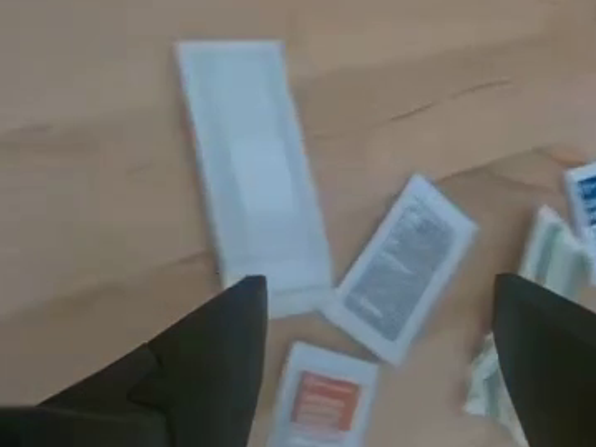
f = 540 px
[INFO] depth of point x=12, y=39 (millimeters): 147
[INFO] point x=359, y=162 depth (millimeters): 181
[INFO] closer to camera (point x=188, y=213 vs point x=464, y=446): point x=188, y=213
[INFO] distance between point x=12, y=39 and point x=148, y=356 (millimeters): 116
[INFO] point x=390, y=145 distance from lens (millimeters): 186
[INFO] closest between point x=186, y=42 and point x=148, y=356: point x=148, y=356
